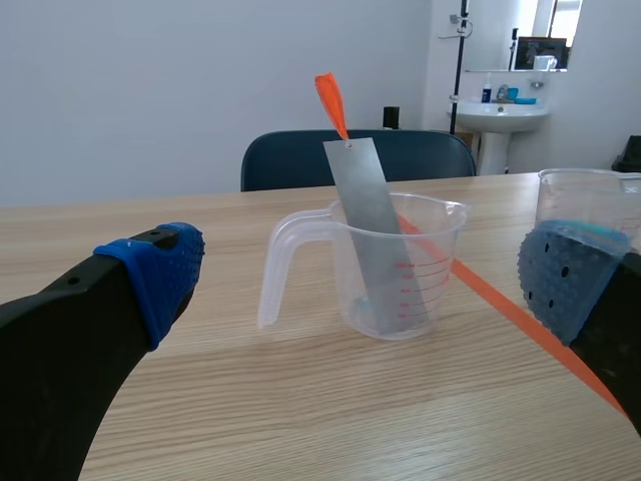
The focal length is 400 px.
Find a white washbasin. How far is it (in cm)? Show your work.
Pixel: (475, 115)
Edges: (456, 115), (541, 120)
Size in the image = √((541 − 456)² + (120 − 115)²) = 85 px
True size ≈ 46.3 cm
Depth = focal length × true size ÷ size in the image = 400 × 46.3 ÷ 85 = 217.9 cm
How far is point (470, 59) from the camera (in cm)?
230.2
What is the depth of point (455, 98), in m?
2.27
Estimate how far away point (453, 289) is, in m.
0.35
